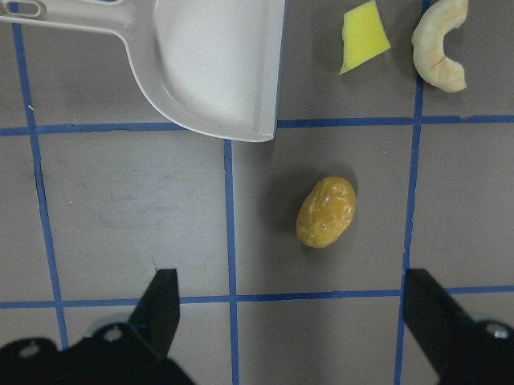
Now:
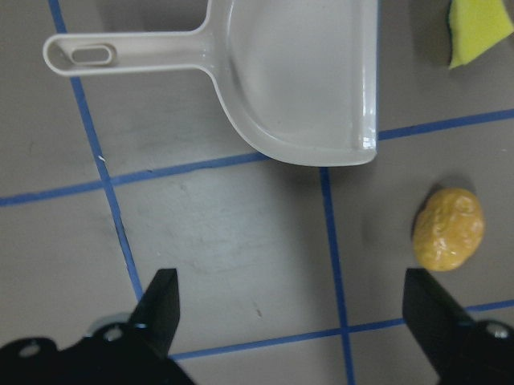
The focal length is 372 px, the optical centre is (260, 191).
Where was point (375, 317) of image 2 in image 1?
[260, 286]
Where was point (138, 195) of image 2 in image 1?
[59, 146]
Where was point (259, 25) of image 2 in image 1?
[182, 12]
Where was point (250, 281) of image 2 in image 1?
[151, 239]
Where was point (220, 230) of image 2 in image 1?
[129, 188]
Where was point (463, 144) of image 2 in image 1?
[350, 142]
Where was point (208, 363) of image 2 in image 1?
[103, 312]
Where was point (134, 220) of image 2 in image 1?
[52, 168]
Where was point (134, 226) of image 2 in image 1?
[51, 174]
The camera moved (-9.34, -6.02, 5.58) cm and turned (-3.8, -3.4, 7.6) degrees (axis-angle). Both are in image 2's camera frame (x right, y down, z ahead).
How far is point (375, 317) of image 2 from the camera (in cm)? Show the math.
Match in image 1: (260, 286)
Lens distortion: small
With the camera's turn undone = (260, 286) rotated by (3.8, 3.4, -7.6) degrees = (293, 258)
Parallax in x = 293 - 375 = -82 px
Pixels from centre = 293 - 260 = 33 px
Depth = (focal length × move right - pixels from centre × move ahead) / parallax = (372 × (-9.34) - 33 × 5.58) / (-82) = (-3474.48 - 184.14) / (-82) = -3658.62 / (-82) = 44.6 cm
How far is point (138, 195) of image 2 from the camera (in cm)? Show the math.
Match in image 1: (59, 146)
Lens distortion: small
With the camera's turn undone = (59, 146) rotated by (3.8, 3.4, -7.6) degrees = (80, 148)
Parallax in x = 80 - 138 = -58 px
Pixels from centre = 80 - 260 = -180 px
Depth = (focal length × move right - pixels from centre × move ahead) / parallax = (372 × (-9.34) - (-180) × 5.58) / (-58) = (-3474.48 - (-1004.4)) / (-58) = -2470.08 / (-58) = 42.6 cm
